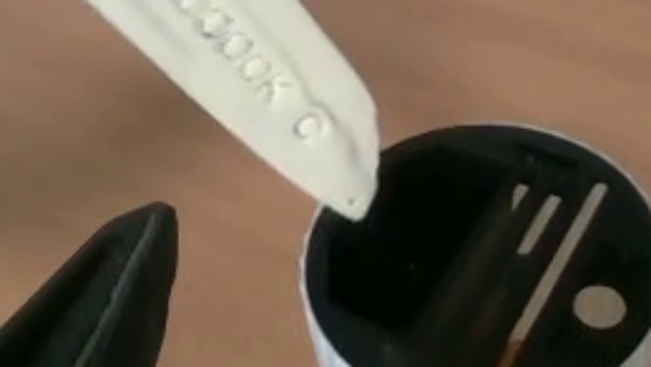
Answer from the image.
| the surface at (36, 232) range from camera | 0.695 m |
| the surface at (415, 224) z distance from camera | 0.358 m |
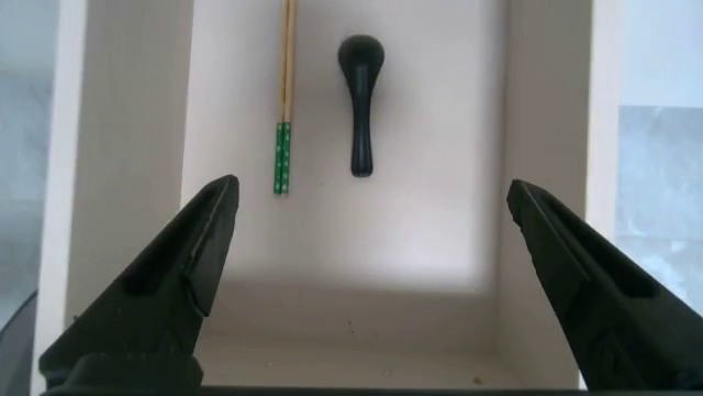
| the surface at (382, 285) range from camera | 0.379 m |
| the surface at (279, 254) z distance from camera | 0.380 m |
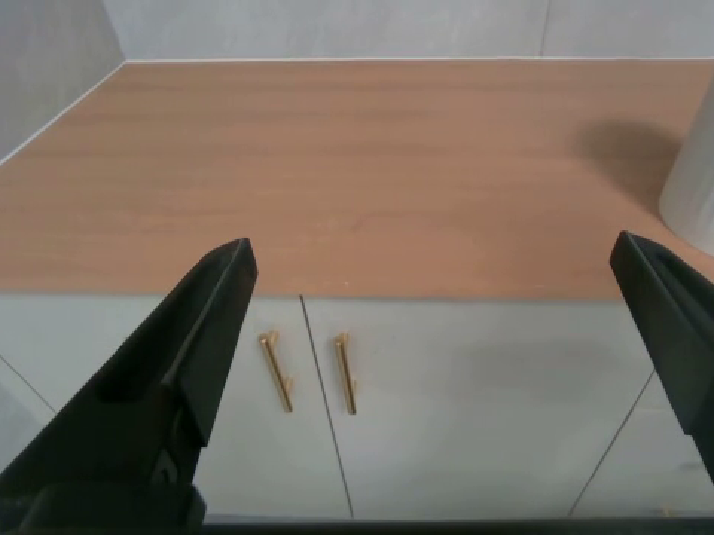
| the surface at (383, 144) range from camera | 0.674 m |
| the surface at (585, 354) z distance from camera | 0.529 m |
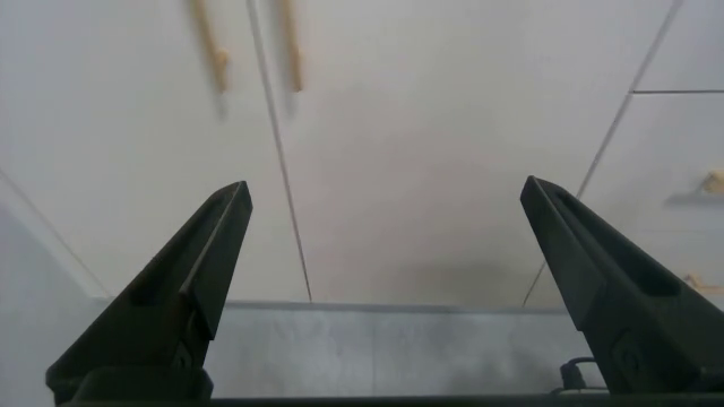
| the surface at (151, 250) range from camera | 0.631 m |
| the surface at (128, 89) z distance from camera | 0.417 m |
